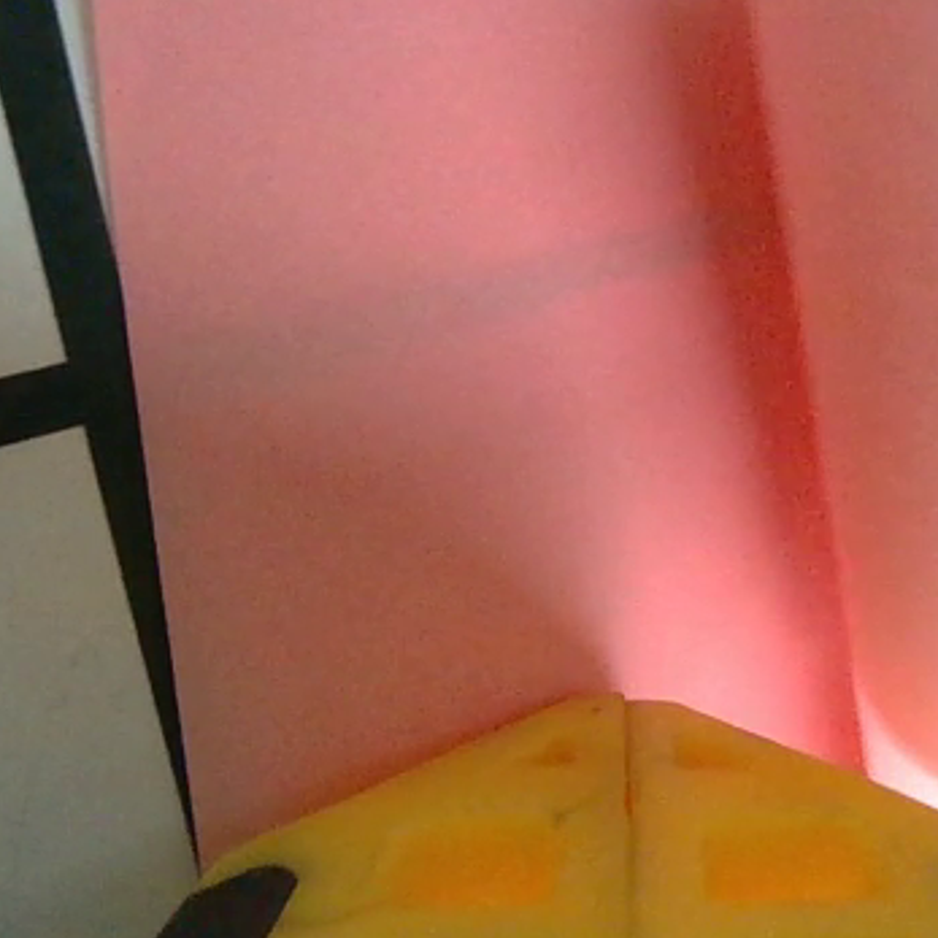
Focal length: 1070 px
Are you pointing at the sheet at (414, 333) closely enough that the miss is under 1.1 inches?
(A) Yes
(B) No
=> B
